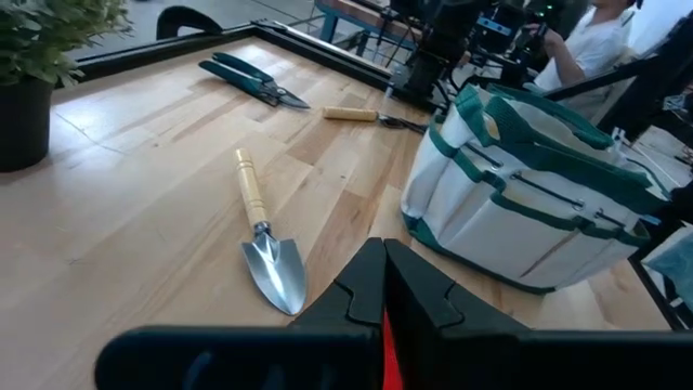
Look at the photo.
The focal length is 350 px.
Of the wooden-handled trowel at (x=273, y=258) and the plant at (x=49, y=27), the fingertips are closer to the wooden-handled trowel.
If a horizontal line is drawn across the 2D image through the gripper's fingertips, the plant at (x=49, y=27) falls above it.
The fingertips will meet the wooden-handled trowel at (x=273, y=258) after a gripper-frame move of 7.0 cm to the left, 8.2 cm down and 14.5 cm forward.
